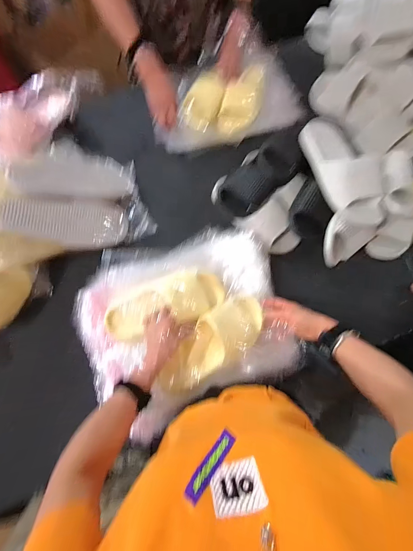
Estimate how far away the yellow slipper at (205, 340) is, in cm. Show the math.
Edges: (157, 380), (262, 310)
Actual size across the line of sight ~ 26.1 cm
Size in pixels = sqrt((262 - 157)**2 + (380 - 310)**2) = 126 px
Focal length ~ 260 px
Distance = focal length * actual size / size in pixels = 260 * 26.1 / 126 = 53.9 cm
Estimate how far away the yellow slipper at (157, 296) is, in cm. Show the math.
Edges: (105, 329), (223, 283)
Actual size across the line of sight ~ 27.3 cm
Size in pixels = sqrt((223 - 105)**2 + (329 - 283)**2) = 127 px
Distance = focal length * actual size / size in pixels = 260 * 27.3 / 127 = 55.9 cm
